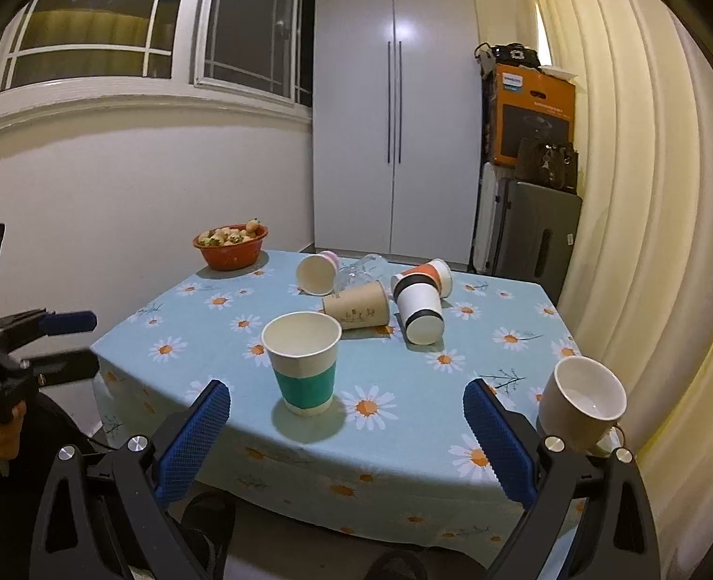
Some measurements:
**what's the real distance the spot at pixel (x=370, y=387) to the spot at pixel (x=481, y=70)
Measure in centimeters. Tell me briefly.**
Approximately 175 centimeters.

**What depth does the camera see the spot at pixel (x=492, y=205) at? Measure in centimeters. Tell me briefly.**
The spot at pixel (x=492, y=205) sits about 136 centimeters away.

**Please identify which of the spot at pixel (x=187, y=222) and the spot at pixel (x=370, y=387) is nearest the camera. Tell me briefly.**
The nearer one is the spot at pixel (x=370, y=387).

